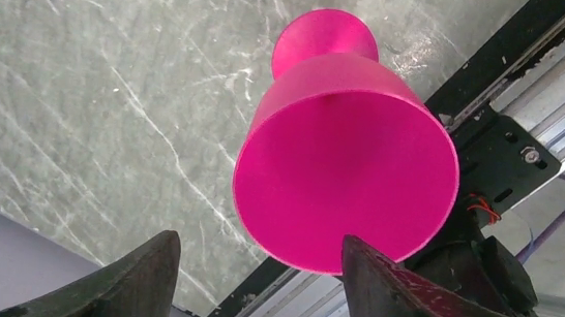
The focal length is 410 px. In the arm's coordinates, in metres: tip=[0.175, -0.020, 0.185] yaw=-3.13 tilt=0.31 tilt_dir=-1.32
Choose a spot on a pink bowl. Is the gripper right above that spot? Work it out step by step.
Pink bowl: pixel (389, 176)
Where the gripper would land: (274, 181)
Error right in the picture ≈ 0.054 m
Error up in the picture ≈ -0.001 m
Picture right, in the arm's axes = (cos(yaw), sin(yaw)) = (cos(-3.13), sin(-3.13)) = (-1.000, -0.012)
Picture up, in the arm's axes = (-sin(yaw), cos(yaw)) = (0.012, -1.000)
Move = error right × picture right + error up × picture up = 0.054 × (-1.000, -0.012) + (-0.001) × (0.012, -1.000) = (-0.054, 0.000) m
New position = tip + move = (0.175, -0.020) + (-0.054, 0.000) = (0.121, -0.020) m
Length of the move = √((-0.054)² + 0.000²) = 0.054 m
Lined up (within 0.02 m)? 0.054 ≥ 0.02, so no
